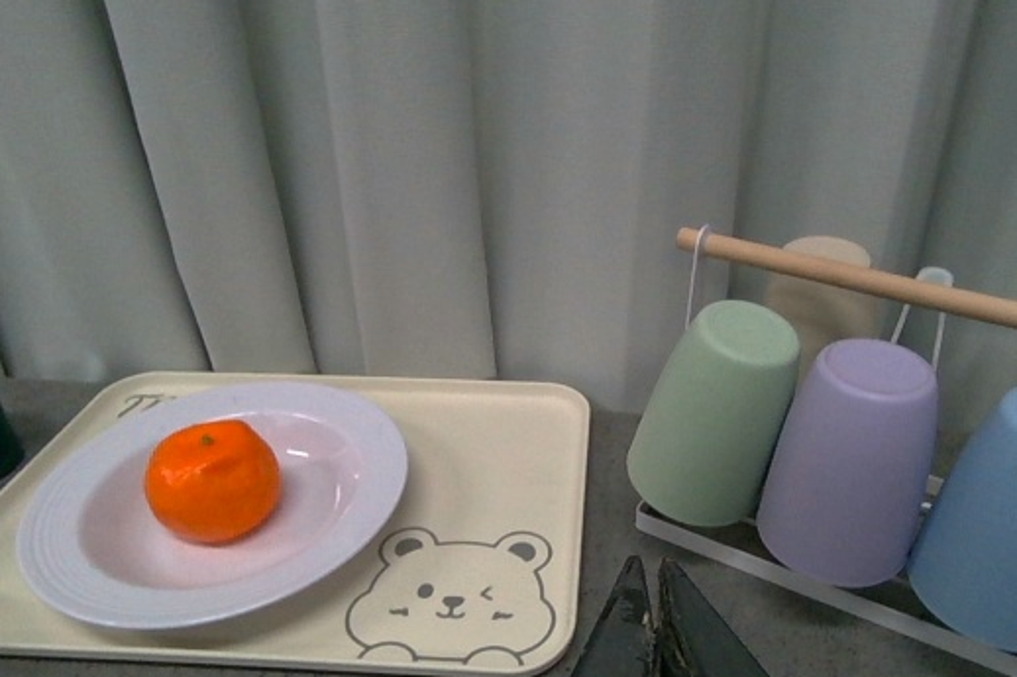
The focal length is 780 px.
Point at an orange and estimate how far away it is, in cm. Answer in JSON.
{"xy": [214, 475], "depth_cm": 45.3}
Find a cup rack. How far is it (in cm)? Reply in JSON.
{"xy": [890, 607], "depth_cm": 42.5}
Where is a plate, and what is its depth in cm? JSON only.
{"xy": [101, 560], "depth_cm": 44.2}
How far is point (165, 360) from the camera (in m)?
0.630
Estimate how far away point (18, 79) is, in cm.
49.4
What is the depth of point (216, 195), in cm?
52.4
